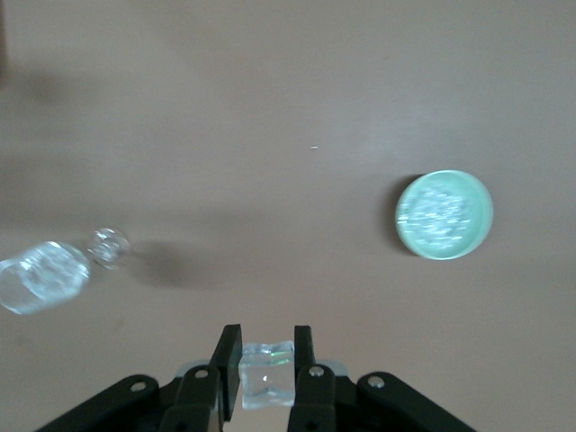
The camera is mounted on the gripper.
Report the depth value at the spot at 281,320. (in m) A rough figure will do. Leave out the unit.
0.60
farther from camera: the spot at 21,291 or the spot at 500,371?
spot at 500,371
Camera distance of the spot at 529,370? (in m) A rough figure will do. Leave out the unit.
0.60
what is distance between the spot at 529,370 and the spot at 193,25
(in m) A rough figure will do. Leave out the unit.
0.81
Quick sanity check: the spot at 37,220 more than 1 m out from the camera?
no
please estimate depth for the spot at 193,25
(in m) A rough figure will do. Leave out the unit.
0.54
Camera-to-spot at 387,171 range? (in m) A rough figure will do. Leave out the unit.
0.56
